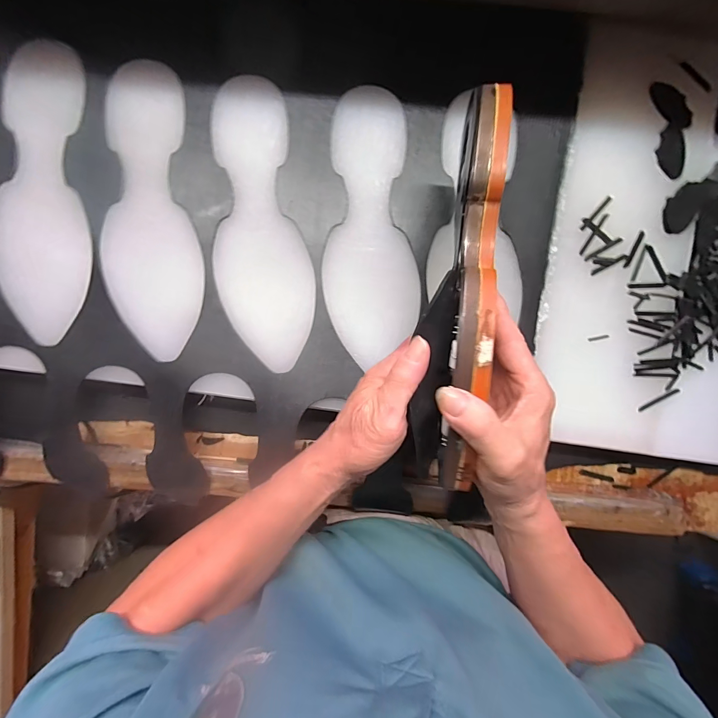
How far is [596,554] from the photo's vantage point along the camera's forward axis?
1512 millimetres

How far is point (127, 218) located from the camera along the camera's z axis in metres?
0.361

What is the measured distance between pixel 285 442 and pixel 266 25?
396 mm

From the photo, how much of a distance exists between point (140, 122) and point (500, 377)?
41.8 cm

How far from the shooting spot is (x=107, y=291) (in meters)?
0.360

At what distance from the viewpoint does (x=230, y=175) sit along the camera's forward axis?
361 millimetres

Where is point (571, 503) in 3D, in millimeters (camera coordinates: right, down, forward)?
(240, 163, 409)

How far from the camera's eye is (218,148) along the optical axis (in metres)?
0.360

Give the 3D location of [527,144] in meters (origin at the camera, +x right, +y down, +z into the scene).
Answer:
(0.172, -0.219, 0.370)

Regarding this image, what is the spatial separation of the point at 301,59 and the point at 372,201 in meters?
0.150

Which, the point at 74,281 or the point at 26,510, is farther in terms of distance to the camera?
the point at 26,510

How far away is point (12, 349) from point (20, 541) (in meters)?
0.531

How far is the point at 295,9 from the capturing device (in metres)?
0.329

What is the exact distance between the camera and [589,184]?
37.6 centimetres

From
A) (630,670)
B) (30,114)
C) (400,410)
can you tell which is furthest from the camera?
(30,114)

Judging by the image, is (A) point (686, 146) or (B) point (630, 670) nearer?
(B) point (630, 670)

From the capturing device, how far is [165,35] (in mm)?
342

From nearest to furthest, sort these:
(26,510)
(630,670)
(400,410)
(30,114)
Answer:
(400,410)
(630,670)
(30,114)
(26,510)

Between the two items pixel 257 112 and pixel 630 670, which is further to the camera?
pixel 257 112

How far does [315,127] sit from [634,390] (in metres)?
0.428

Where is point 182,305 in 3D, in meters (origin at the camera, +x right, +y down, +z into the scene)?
(-0.176, -0.053, 0.362)

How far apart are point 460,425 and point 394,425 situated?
0.142ft

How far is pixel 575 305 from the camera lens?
0.378m
